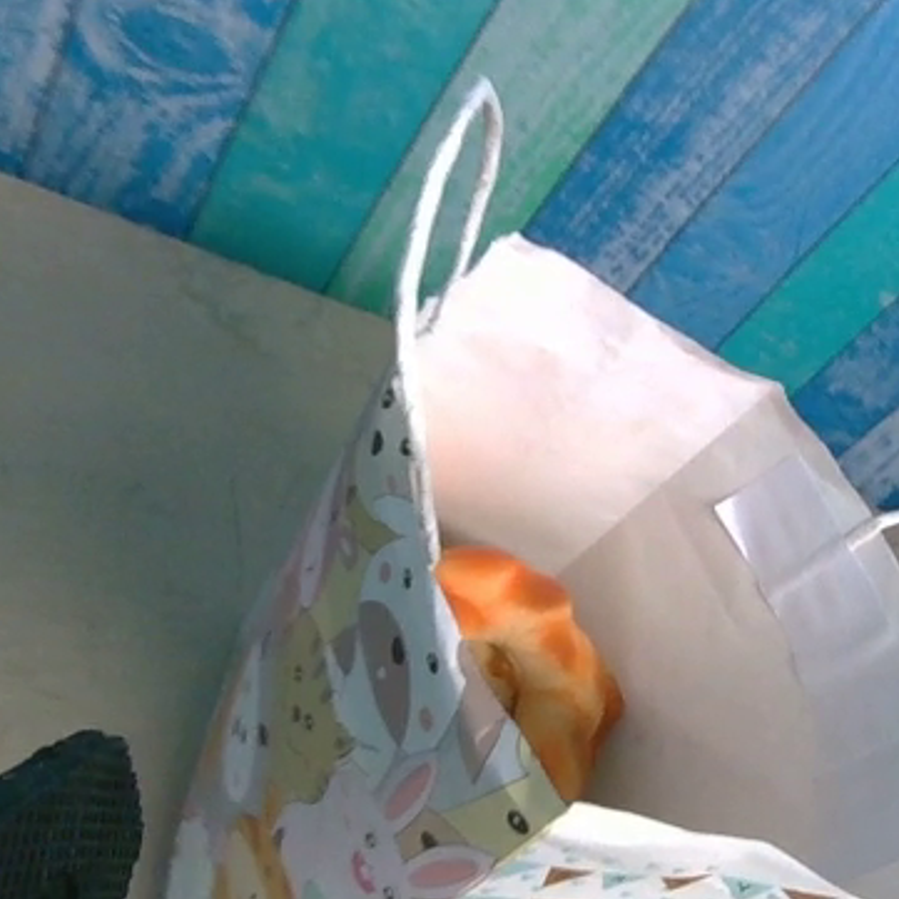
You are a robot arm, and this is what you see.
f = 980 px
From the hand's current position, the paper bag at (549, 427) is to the left.
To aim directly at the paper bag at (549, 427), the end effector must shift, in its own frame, down.
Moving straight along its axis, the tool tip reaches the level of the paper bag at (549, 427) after 10.3 inches.
